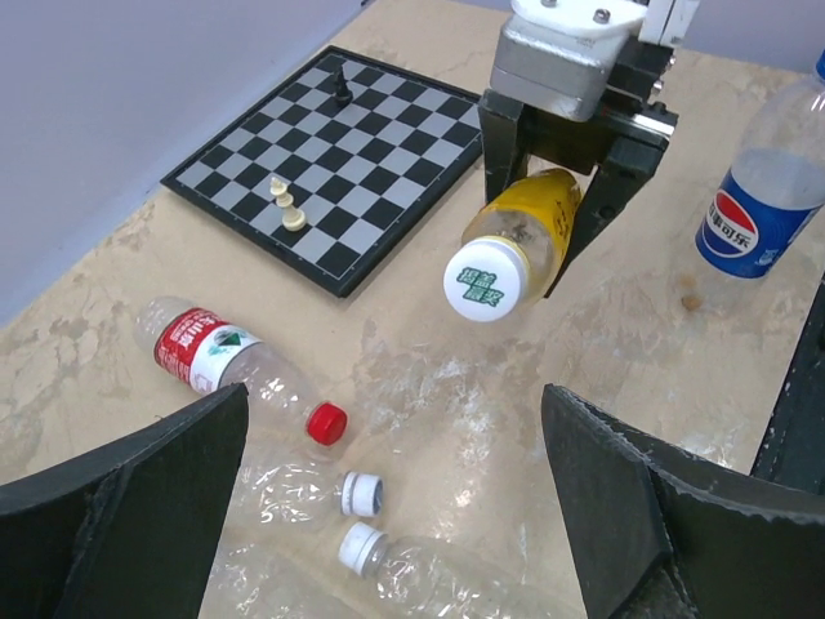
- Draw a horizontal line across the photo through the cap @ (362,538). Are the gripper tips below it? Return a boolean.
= False
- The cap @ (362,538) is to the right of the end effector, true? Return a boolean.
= False
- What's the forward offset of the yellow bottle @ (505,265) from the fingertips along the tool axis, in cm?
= 5.4
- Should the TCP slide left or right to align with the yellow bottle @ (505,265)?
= right
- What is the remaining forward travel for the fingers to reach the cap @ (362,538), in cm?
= 3.3
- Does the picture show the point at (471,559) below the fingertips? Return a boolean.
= True
